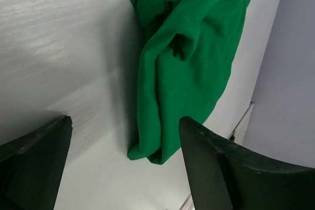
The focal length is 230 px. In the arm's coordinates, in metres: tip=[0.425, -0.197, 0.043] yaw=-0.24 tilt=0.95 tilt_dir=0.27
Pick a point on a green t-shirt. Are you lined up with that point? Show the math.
Green t-shirt: at (190, 53)
Spot straight below the gripper: (94, 103)
Error right in the image ≈ 0.045 m
Error up in the image ≈ 0.035 m
Image right, in the arm's axes = (cos(yaw), sin(yaw)) = (cos(-0.24), sin(-0.24)) = (0.971, -0.238)
Image up, in the arm's axes = (-sin(yaw), cos(yaw)) = (0.238, 0.971)
Move = error right · image right + error up · image up = 0.045 · (0.971, -0.238) + 0.035 · (0.238, 0.971) = (0.052, 0.023) m
New position = tip + move = (0.425, -0.197) + (0.052, 0.023) = (0.477, -0.174) m
Distance to move = √(0.052² + 0.023²) = 0.057 m
Lined up (within 0.02 m)? 0.057 ≥ 0.02, so no
